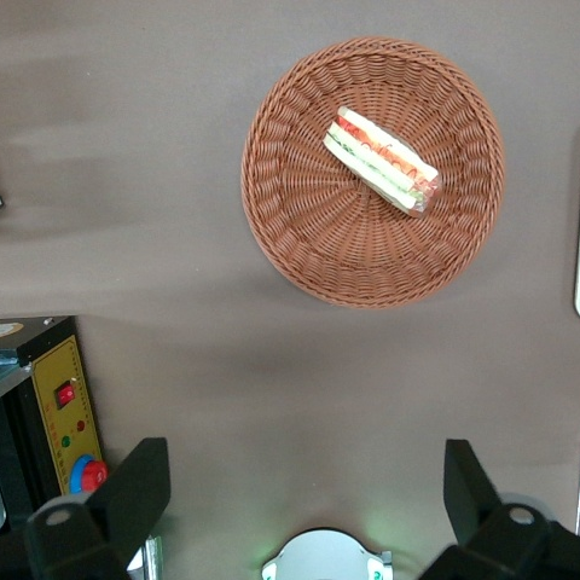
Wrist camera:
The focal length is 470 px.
- Horizontally speaking, is the sandwich right of the tool tip?
1: Yes 2: No
- 1
- Using the camera on my hand, how far up or down is the sandwich from where I point?
1: down by 14 cm 2: up by 14 cm
- 2
- Please check if the fingers are aligned to the basket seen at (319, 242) within 2.3 cm.
1: No 2: Yes
- 1
- How far to go forward till I'm level with the sandwich?
1: 20 cm 2: 34 cm
- 2
- How far forward must the end effector still travel before its fingertips draw level with the basket?
1: 63 cm 2: 43 cm
- 2
